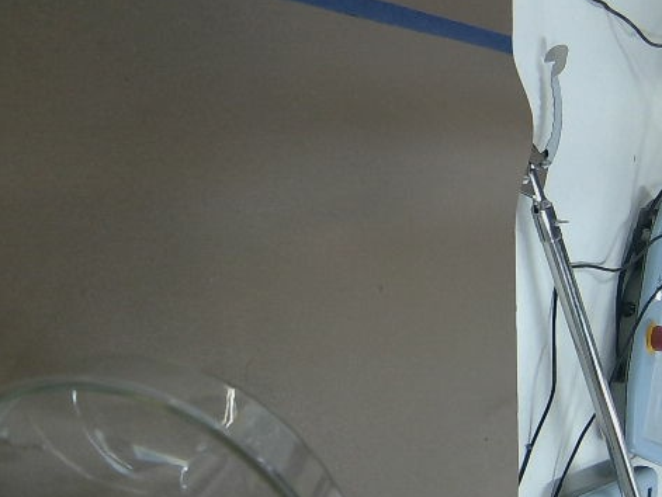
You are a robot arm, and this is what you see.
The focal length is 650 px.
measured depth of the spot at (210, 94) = 9 in.
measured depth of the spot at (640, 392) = 27 in.
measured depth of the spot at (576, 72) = 24 in.
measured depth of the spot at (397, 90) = 12 in.
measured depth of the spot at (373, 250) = 11 in.
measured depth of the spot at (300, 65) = 10 in.
